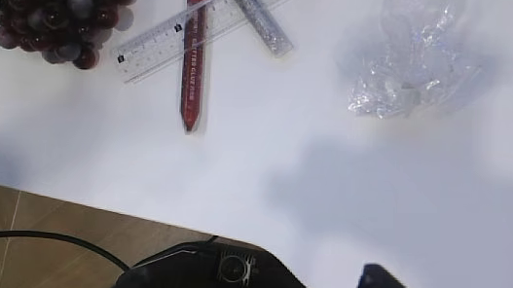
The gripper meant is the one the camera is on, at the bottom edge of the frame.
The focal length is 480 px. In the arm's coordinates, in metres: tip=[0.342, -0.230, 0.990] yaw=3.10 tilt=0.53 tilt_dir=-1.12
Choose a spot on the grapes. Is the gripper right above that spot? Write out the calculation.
Grapes: at (59, 14)
Where the gripper would land: (327, 225)
Offset right in the image ~ -0.181 m
Offset up in the image ~ 0.150 m
Image right, in the arm's axes = (cos(yaw), sin(yaw)) = (cos(3.10), sin(3.10)) = (-0.999, 0.042)
Image up, in the arm's axes = (-sin(yaw), cos(yaw)) = (-0.042, -0.999)
Move = offset right * image right + offset up * image up = -0.181 * (-0.999, 0.042) + 0.150 * (-0.042, -0.999) = (0.175, -0.157) m
Target = tip + move = (0.342, -0.230) + (0.175, -0.157) = (0.517, -0.387) m
Length of the move = sqrt(0.175**2 + (-0.157)**2) = 0.235 m
Lined up (within 0.02 m)? 0.235 >= 0.02, so no
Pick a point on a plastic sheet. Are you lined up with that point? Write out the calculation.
Plastic sheet: at (414, 56)
Where the gripper would land: (327, 225)
Offset right in the image ~ 0.056 m
Offset up in the image ~ 0.103 m
Image right, in the arm's axes = (cos(yaw), sin(yaw)) = (cos(3.10), sin(3.10)) = (-0.999, 0.042)
Image up, in the arm's axes = (-sin(yaw), cos(yaw)) = (-0.042, -0.999)
Move = offset right * image right + offset up * image up = 0.056 * (-0.999, 0.042) + 0.103 * (-0.042, -0.999) = (-0.060, -0.101) m
Target = tip + move = (0.342, -0.230) + (-0.060, -0.101) = (0.282, -0.331) m
Length of the move = sqrt((-0.060)**2 + (-0.101)**2) = 0.117 m
Lined up (within 0.02 m)? 0.117 >= 0.02, so no
